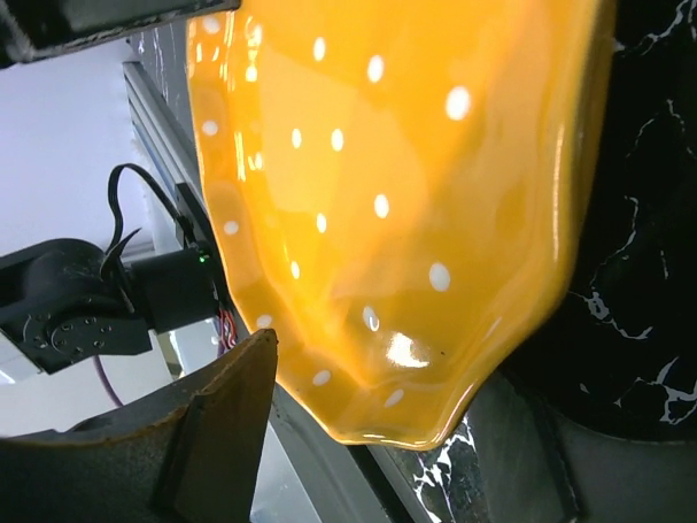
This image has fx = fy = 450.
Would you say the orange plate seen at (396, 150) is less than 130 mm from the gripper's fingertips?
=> yes
